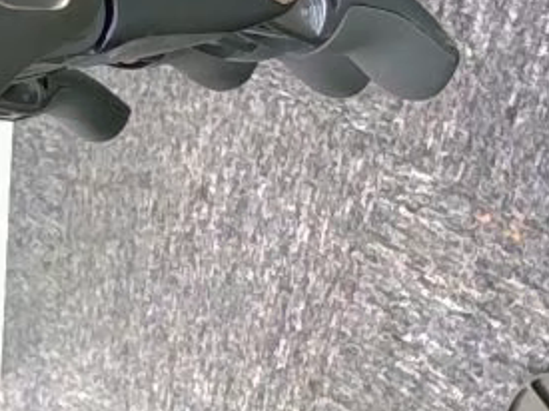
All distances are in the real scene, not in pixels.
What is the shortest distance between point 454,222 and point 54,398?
0.85m

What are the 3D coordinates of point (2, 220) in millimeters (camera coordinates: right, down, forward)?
(-453, 26, 1412)

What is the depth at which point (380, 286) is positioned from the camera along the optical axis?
2.826ft

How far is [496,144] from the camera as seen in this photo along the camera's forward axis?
2.440 ft

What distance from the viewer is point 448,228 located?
79.4 centimetres

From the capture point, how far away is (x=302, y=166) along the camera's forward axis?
904mm

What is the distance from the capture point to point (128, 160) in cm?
111.6

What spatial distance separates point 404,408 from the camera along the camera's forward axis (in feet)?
2.84

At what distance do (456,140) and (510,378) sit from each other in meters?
0.22

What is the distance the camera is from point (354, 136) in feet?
2.79

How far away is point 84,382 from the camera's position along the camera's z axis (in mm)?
1299

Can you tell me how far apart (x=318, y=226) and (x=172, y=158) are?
0.786 feet

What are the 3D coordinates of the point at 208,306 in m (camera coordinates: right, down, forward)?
(-0.083, 0.126, 1.057)

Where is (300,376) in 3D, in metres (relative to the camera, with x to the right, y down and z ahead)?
(0.028, 0.194, 0.965)

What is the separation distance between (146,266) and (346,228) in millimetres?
353

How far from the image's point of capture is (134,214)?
112.7 cm
